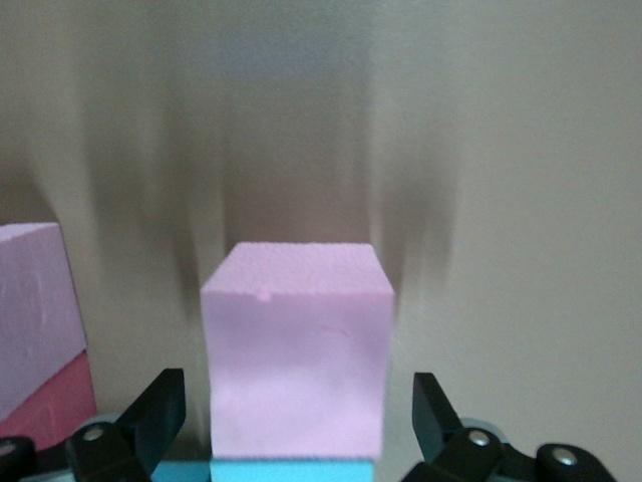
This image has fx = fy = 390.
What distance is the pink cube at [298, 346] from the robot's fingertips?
I estimate 55mm.
